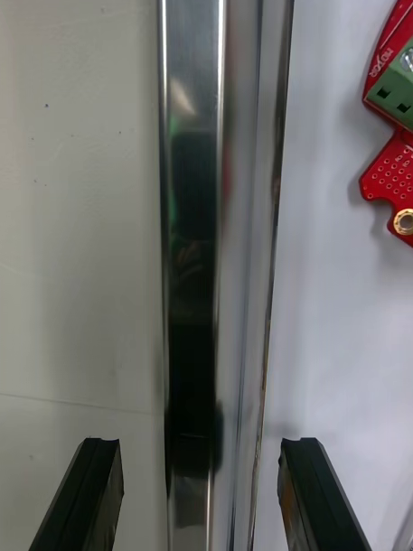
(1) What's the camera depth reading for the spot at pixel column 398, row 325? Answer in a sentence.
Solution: The camera is 0.097 m from the spot at pixel column 398, row 325.
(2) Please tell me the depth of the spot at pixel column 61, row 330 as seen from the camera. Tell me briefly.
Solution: 0.113 m or so.
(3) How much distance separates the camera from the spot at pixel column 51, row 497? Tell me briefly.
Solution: Approximately 0.138 m.
